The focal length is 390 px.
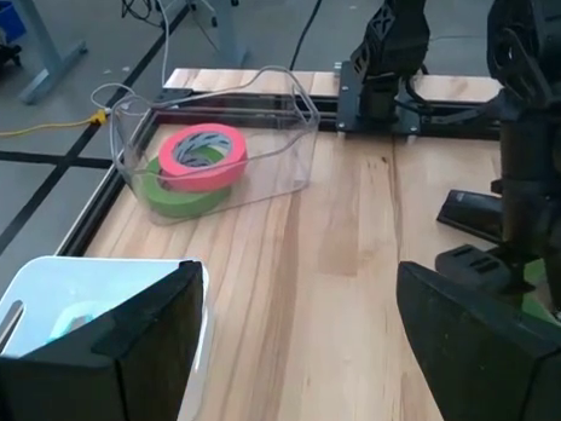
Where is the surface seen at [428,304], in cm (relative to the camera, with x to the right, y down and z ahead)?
(3.4, 2.1, 9.0)

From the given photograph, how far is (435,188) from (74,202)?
1662 mm

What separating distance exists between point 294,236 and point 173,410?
416 mm

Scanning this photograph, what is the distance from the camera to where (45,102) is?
2.342 meters

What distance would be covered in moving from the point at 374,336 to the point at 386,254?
0.349 feet

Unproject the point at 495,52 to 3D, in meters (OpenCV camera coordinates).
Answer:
(0.165, -0.121, 0.305)

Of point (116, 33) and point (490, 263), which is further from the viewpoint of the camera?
point (116, 33)

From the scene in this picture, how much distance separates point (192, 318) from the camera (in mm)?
93

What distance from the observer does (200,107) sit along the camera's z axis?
0.675 m

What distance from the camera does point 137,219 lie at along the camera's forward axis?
1.726 ft

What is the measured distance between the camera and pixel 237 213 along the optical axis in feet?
1.731

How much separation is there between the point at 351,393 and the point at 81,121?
227.9cm

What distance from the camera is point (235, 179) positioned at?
52.2 centimetres

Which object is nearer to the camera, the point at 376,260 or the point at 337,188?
the point at 376,260

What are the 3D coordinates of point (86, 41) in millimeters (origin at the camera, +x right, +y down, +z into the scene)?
(-1455, -1263, 2872)

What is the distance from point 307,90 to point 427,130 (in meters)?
0.221

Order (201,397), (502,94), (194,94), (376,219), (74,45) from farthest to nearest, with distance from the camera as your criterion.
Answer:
(74,45) > (194,94) > (376,219) > (201,397) > (502,94)

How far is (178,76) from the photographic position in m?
0.788

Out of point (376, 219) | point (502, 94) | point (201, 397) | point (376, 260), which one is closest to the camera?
point (502, 94)

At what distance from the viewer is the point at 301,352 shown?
0.397 meters

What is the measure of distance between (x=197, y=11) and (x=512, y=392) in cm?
355.4

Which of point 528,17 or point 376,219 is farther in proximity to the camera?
point 376,219

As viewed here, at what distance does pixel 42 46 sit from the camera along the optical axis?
2.400 metres
